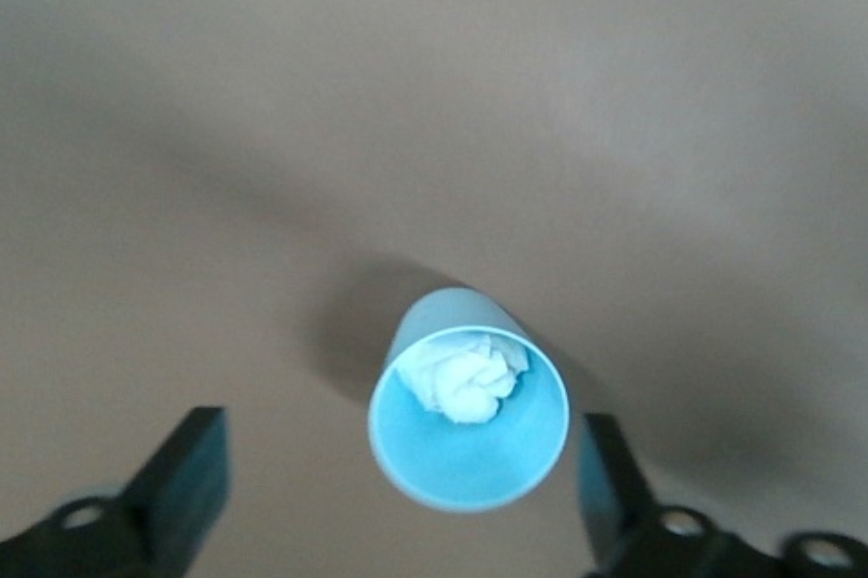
<question>Could you tell me how far to the left or right the cup is from the fingers? Tell me briefly.</question>
<answer>Approximately 1.3 centimeters to the right.</answer>
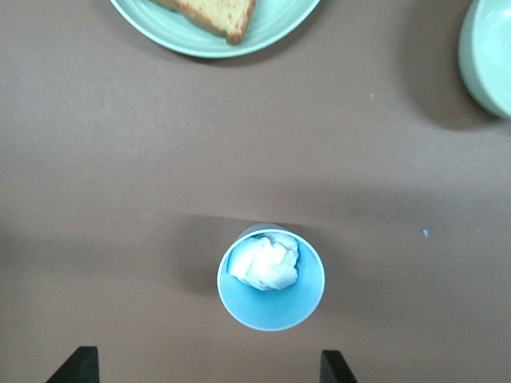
<question>Could you tell me how far to the left or right the cup at 273,310 is from the fingers? Tell me briefly.</question>
<answer>Approximately 4.1 centimeters to the right.</answer>
